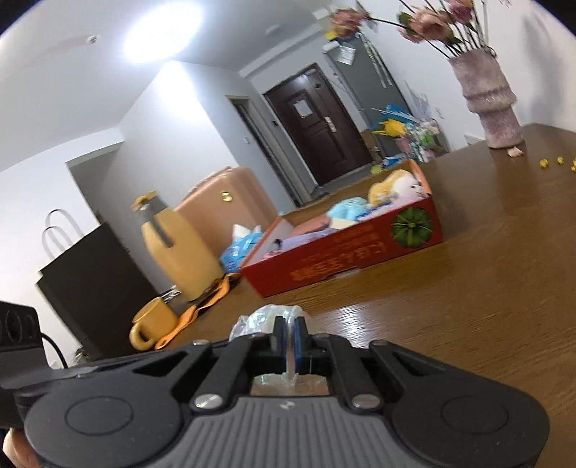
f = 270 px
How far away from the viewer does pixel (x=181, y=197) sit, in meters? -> Roughly 3.287m
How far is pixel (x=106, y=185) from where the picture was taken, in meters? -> Roughly 3.535m
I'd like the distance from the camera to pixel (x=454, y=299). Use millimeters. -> Roughly 236mm
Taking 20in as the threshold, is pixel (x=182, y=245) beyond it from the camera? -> Yes
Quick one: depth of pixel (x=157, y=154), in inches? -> Roughly 120.0in
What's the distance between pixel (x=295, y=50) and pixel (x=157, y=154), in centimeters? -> Roughly 305.3cm
